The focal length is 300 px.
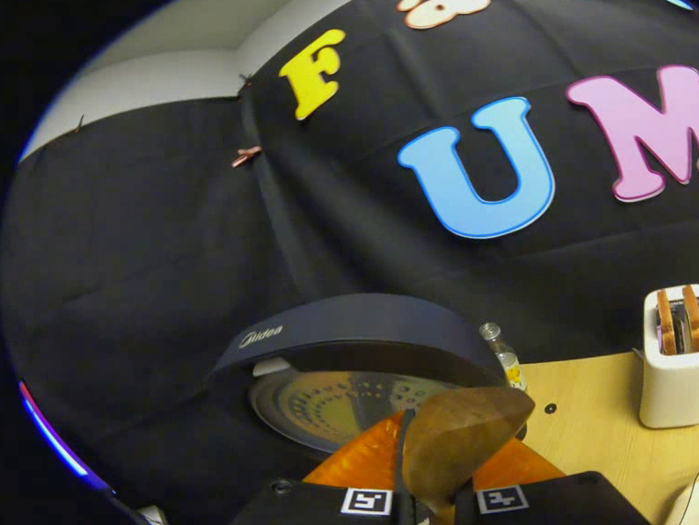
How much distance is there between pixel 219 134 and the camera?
0.87 metres

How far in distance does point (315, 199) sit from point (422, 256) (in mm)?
323

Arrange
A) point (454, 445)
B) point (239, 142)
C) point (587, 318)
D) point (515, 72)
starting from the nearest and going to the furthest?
point (454, 445)
point (515, 72)
point (587, 318)
point (239, 142)

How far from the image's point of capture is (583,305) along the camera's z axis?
1.582 feet

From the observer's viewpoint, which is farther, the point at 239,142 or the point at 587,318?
the point at 239,142

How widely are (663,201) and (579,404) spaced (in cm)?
47.6

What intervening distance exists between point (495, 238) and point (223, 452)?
113.3cm

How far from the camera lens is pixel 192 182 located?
33.34 inches

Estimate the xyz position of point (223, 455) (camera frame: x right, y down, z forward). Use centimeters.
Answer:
(-51.2, 72.3, 73.9)

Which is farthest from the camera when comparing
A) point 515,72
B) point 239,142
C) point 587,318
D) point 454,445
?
point 239,142

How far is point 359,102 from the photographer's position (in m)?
0.64

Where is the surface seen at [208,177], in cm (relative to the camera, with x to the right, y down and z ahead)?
(-49.3, -31.8, 86.9)

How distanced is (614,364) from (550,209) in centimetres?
39.3

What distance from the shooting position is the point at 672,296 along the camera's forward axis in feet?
0.81

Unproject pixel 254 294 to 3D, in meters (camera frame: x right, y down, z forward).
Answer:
(-0.311, 0.111, 0.906)

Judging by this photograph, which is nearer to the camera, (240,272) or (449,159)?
(449,159)

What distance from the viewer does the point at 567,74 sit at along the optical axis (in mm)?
336

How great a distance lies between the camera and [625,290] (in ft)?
1.32

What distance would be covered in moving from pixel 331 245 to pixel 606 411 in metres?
0.74

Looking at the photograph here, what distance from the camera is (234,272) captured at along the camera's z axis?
0.90 m

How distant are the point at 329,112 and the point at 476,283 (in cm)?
62.4

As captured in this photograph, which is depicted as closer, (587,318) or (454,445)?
(454,445)

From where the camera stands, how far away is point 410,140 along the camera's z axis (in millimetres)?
603
